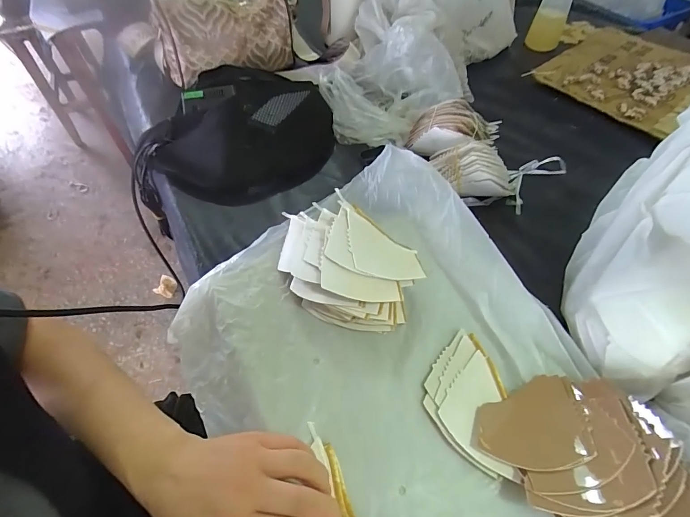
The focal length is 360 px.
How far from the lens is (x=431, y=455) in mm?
296

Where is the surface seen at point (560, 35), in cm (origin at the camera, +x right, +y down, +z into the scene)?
(47.0, -48.7, 78.5)

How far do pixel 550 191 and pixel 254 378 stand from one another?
487mm

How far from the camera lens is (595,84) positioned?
658mm

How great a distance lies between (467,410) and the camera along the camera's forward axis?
12.30 inches

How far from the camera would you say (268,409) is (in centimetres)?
31.6

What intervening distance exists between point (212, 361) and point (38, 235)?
4.926 ft

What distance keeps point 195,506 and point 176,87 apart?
69.6cm

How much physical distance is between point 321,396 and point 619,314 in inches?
10.95

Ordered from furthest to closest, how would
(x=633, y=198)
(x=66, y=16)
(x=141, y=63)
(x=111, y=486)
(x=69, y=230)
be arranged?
(x=69, y=230)
(x=66, y=16)
(x=141, y=63)
(x=633, y=198)
(x=111, y=486)

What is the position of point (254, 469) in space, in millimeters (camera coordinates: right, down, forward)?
(-64, 150, 255)

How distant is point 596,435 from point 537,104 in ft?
1.928

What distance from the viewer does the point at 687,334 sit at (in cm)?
30.4

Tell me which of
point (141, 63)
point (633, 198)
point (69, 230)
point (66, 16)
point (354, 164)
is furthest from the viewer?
point (69, 230)

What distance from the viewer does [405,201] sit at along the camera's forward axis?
45.3 cm

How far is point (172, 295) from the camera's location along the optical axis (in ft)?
4.003

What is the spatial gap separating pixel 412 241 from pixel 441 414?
0.196 meters

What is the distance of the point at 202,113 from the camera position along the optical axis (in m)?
0.503

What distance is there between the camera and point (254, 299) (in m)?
0.373

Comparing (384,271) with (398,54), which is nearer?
(384,271)

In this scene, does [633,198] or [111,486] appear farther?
[633,198]

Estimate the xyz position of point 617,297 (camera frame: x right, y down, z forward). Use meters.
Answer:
(0.246, 0.035, 0.325)

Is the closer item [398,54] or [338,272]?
[338,272]
